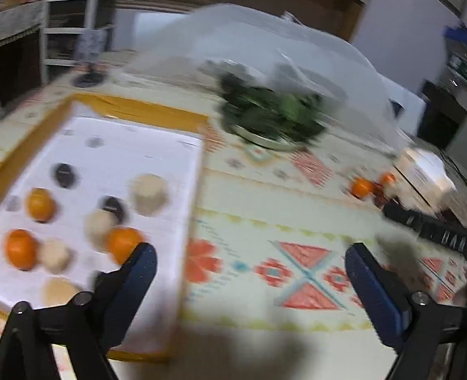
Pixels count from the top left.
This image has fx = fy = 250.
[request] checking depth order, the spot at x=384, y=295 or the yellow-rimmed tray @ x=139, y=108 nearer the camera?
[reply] the spot at x=384, y=295
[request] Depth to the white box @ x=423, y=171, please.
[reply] approx. 42.0 centimeters
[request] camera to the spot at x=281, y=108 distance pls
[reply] approx. 39.7 centimeters
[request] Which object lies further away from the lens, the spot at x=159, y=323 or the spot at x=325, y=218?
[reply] the spot at x=325, y=218
